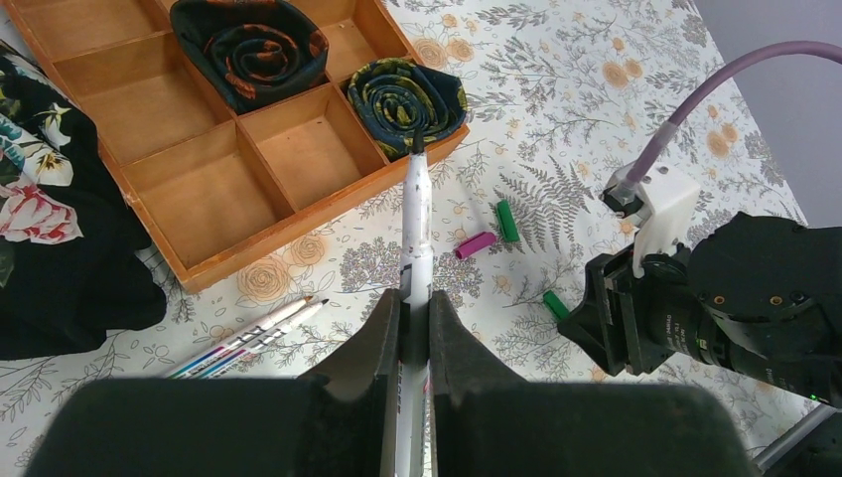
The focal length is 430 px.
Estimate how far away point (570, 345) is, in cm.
41.6
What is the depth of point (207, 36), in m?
0.31
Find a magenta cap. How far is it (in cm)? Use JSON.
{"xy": [481, 240], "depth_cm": 40.2}
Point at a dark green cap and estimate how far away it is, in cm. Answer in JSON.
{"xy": [509, 234], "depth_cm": 41.7}
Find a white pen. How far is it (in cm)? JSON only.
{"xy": [206, 358], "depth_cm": 29.8}
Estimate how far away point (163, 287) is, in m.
0.31
